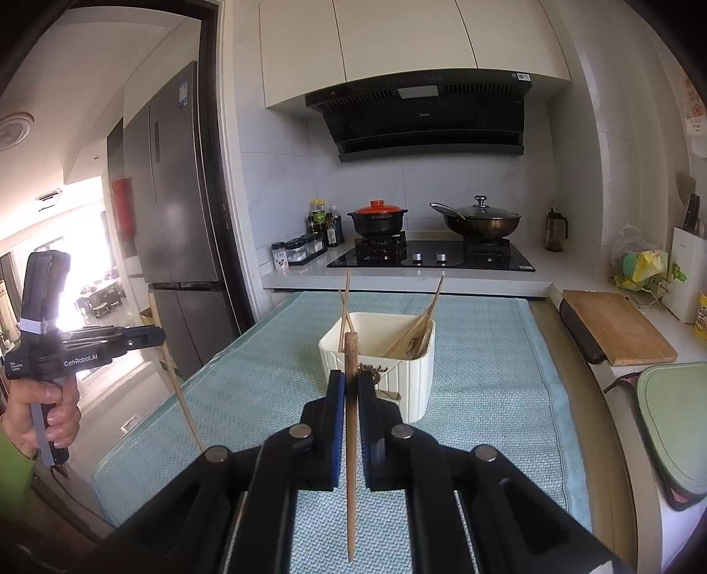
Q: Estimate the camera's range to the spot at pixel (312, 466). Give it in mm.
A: 69 millimeters.
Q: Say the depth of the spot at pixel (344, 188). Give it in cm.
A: 135 centimeters.
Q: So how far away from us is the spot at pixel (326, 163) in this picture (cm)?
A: 132 centimeters.
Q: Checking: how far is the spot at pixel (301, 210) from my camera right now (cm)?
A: 128 centimeters.
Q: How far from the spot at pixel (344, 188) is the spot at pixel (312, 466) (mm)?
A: 1442 millimeters.
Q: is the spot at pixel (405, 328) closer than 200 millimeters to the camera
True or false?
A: False.
